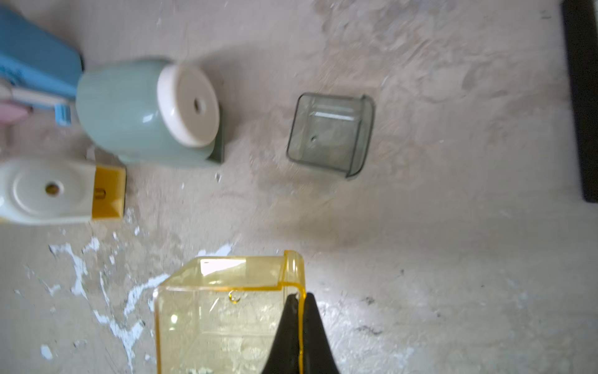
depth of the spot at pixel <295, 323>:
76 mm
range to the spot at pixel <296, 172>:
184 mm
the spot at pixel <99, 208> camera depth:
205 mm
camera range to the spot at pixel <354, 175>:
173 mm
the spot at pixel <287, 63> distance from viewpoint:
193 mm
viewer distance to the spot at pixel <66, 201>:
160 mm
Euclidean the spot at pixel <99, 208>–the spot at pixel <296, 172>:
197 mm
